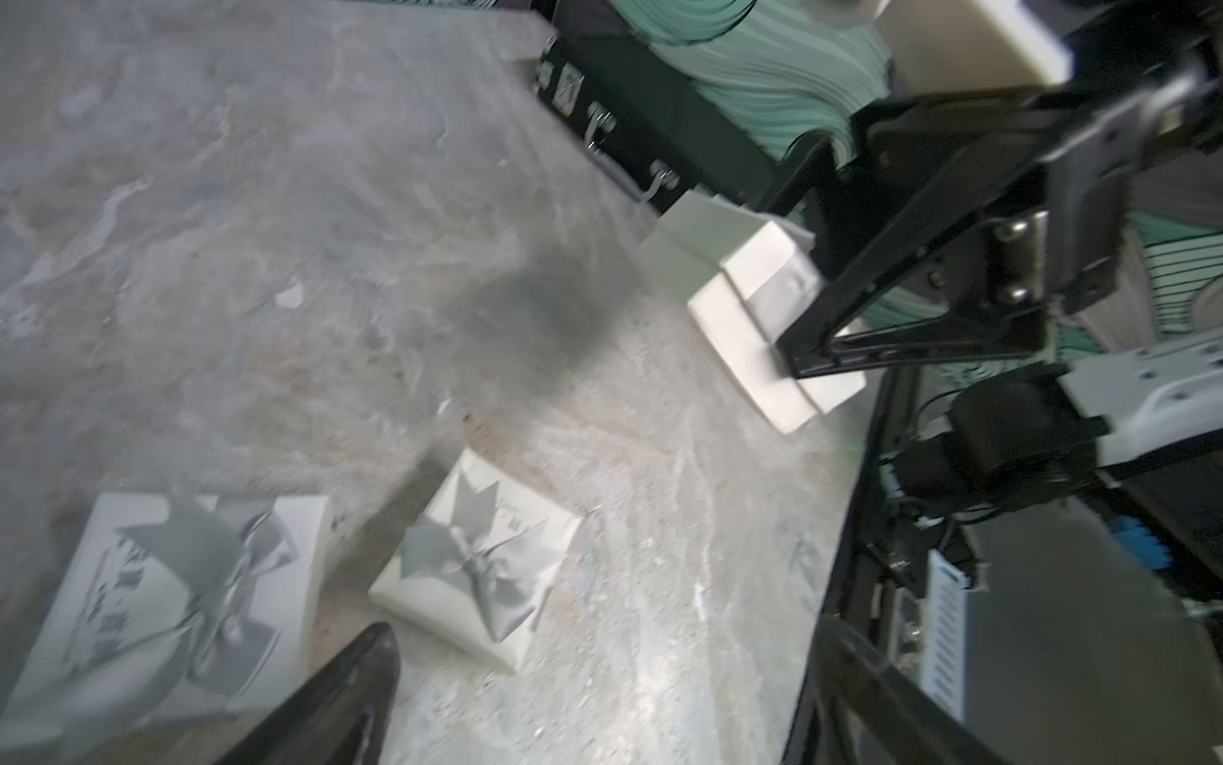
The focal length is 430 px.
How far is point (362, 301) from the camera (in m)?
0.285
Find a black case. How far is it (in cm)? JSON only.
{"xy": [651, 131], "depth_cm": 46.7}
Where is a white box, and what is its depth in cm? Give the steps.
Location: (728, 259)
Edge pixels: (710, 342), (810, 261)
Size in the image = √((810 - 710)² + (342 - 261)²) = 129 px
Physical size ≈ 4.5 cm
Depth = focal length × physical size / size in the image = 430 × 4.5 / 129 = 15.0 cm
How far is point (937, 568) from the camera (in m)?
0.383
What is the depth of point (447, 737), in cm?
19.5
